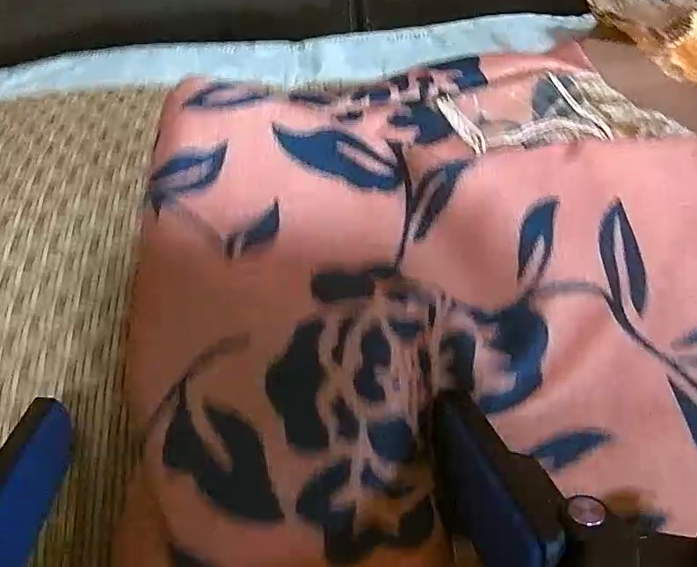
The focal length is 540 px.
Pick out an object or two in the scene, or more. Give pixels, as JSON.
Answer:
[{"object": "salmon garment", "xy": [642, 289]}]

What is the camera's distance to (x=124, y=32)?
0.694 ft

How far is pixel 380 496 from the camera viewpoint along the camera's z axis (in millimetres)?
104

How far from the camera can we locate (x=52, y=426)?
0.304 ft

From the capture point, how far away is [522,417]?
114 millimetres

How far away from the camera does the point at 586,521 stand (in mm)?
75

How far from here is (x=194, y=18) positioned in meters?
0.21

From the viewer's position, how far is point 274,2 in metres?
0.21

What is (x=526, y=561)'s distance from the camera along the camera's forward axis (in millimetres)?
73

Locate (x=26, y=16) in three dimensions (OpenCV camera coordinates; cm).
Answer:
(-14.7, -12.8, 19.7)

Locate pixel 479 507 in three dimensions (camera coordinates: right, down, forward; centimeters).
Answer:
(2.5, 4.1, 9.1)
